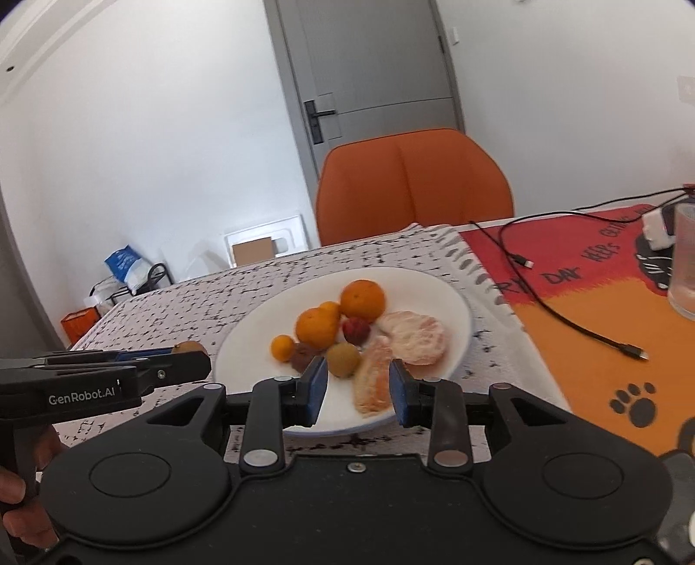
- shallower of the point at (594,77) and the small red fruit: the small red fruit
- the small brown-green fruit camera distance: 25 centimetres
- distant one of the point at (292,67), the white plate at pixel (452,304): the point at (292,67)
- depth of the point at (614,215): 43 centimetres
